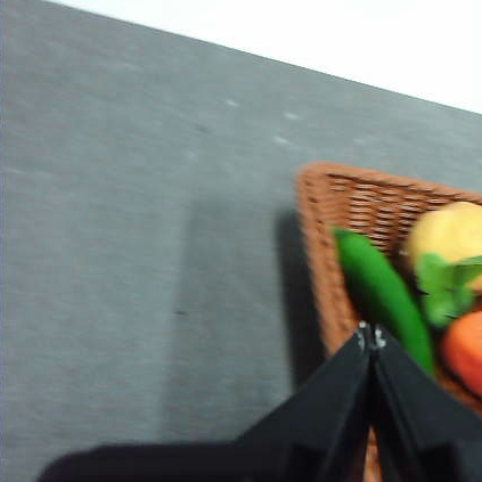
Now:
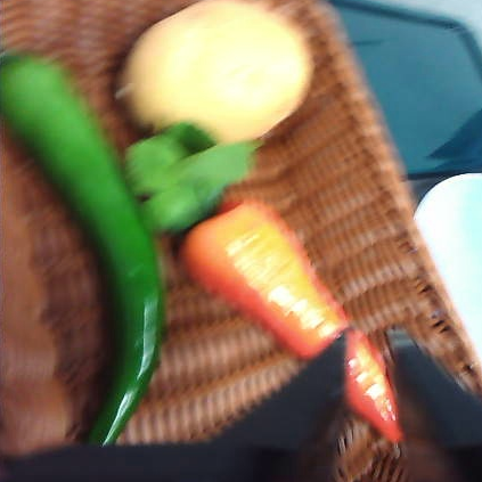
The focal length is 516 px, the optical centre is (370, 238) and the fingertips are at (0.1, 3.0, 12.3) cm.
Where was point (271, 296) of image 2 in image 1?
out of view
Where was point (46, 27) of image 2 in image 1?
[357, 224]
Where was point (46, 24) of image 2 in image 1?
[357, 222]
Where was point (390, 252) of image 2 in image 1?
out of view
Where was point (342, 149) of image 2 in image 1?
out of view
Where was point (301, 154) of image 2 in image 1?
out of view
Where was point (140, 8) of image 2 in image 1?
[410, 215]
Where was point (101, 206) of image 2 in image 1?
[393, 301]
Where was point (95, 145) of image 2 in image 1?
[389, 270]
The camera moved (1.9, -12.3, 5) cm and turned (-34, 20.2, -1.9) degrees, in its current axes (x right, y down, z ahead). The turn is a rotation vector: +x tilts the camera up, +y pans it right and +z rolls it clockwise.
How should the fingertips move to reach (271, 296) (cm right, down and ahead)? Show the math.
Same point in image 1: out of view, so can't triangulate
Estimated depth ≈ 23.0 cm
Right of the camera = (x - centre x) · depth / focal length = (271 - 370) · 23.0 / 516 = -4.4 cm
Down from the camera = (y - centre y) · depth / focal length = (296 - 238) · 23.0 / 516 = 2.6 cm
From the fingertips = (right, down, depth) - fingertips = (-4.4, 2.6, 23.0) - (0.1, 3.0, 12.3) = (-4.5, -0.4, 10.7) cm
Between the fingers? no
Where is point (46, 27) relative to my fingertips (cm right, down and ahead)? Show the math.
Same point in image 1: (357, 224)
Lens distortion: small
Corrected for the turn = (357, 224) rotated by (34, -20.2, 1.9) degrees = (138, -158)
Disparity in y = -158 - 27 = -185 px
Pixels from centre = -158 - 238 = -396 px
Depth = (focal length · move down - pixels from centre · move ahead) / disparity = (516 · (-12.3) - (-396) · 5) / (-185) = (-6346.8 - (-1980)) / (-185) = -4366.8 / (-185) = 23.6 cm
Right of the camera = (x - centre x) · depth / focal length = (46 - 370) · 23.6 / 516 = -14.8 cm
Down from the camera = (y - centre y) · depth / focal length = (27 - 238) · 23.6 / 516 = -9.7 cm
From the fingertips = (right, down, depth) - fingertips = (-14.8, -9.7, 23.6) - (0.1, 3.0, 12.3) = (-14.9, -12.7, 11.3) cm
Between the fingers? no
